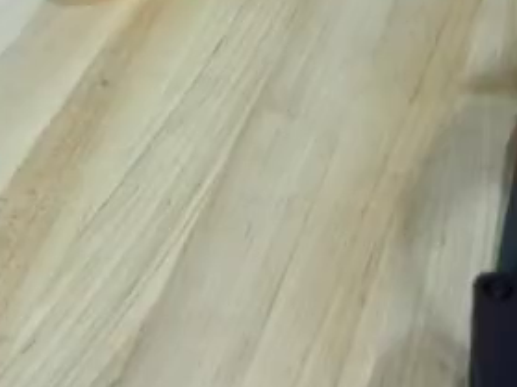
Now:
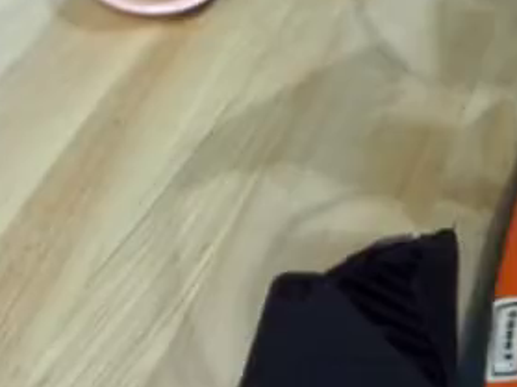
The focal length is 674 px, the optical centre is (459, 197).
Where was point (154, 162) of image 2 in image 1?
[143, 111]
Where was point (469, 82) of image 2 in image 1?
out of view
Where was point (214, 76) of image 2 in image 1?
[202, 21]
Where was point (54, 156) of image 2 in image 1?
[44, 124]
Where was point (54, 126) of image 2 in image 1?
[44, 97]
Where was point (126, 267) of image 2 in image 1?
[115, 218]
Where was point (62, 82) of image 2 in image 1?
[52, 56]
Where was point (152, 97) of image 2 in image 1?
[140, 52]
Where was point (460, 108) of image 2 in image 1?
out of view
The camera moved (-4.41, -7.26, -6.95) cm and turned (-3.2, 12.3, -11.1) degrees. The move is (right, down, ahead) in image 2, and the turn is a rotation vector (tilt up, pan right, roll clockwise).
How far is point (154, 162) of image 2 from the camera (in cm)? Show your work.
In image 1: (143, 111)
Lens distortion: small
Corrected for the turn = (143, 111) rotated by (3.2, -12.3, 11.1) degrees = (-30, -26)
Parallax in y = -26 − 162 = -188 px
Pixels from centre = -26 − 197 = -223 px
Depth = (focal length × move down − pixels from centre × move ahead) / parallax = (674 × (-7.26) − (-223) × (-6.95)) / (-188) = (-4893.24 − 1549.85) / (-188) = -6443.09 / (-188) = 34.3 cm
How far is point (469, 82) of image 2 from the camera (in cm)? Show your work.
In image 1: out of view, so can't triangulate
Depth by eye ≈ 42.3 cm
